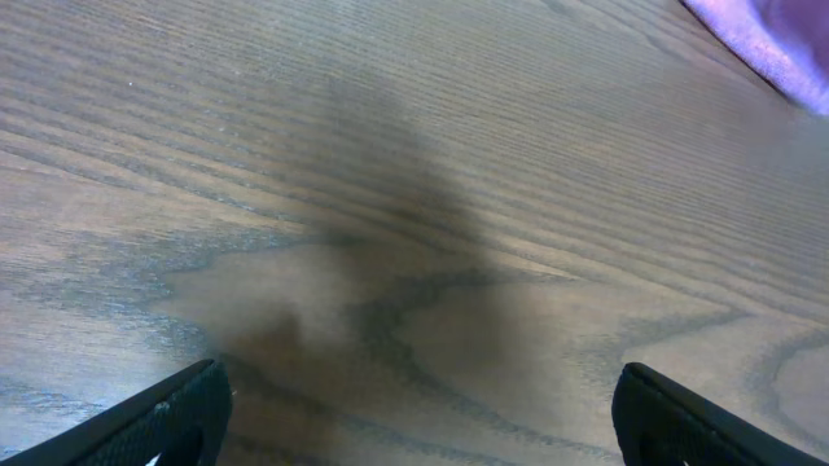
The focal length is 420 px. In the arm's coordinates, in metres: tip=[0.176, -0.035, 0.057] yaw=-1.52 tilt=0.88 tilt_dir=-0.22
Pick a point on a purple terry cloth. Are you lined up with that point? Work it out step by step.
Purple terry cloth: pixel (772, 31)
Spot straight below the gripper: (356, 388)
Error right in the image ≈ 0.306 m
Error up in the image ≈ 0.265 m
Image right, in the arm's axes = (cos(yaw), sin(yaw)) = (cos(-1.52), sin(-1.52)) = (0.051, -0.999)
Image up, in the arm's axes = (-sin(yaw), cos(yaw)) = (0.999, 0.051)
Move = error right × image right + error up × image up = 0.306 × (0.051, -0.999) + 0.265 × (0.999, 0.051) = (0.280, -0.292) m
Target = tip + move = (0.176, -0.035) + (0.280, -0.292) = (0.456, -0.327) m
Distance to move = √(0.280² + (-0.292)²) = 0.405 m
Lined up (within 0.02 m)? 0.405 ≥ 0.02, so no
